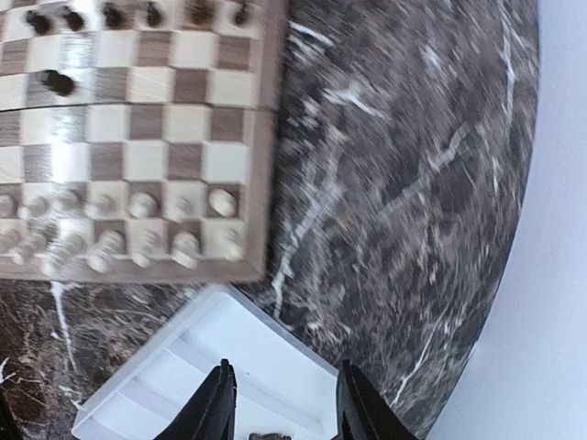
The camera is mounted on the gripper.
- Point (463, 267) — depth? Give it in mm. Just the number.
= 380
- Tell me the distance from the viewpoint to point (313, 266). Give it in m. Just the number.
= 0.308
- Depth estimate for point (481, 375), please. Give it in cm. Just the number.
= 44.4
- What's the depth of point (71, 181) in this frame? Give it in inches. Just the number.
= 7.9
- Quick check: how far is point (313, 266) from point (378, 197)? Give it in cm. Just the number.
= 9.6
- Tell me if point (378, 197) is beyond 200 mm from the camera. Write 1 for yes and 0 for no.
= 1
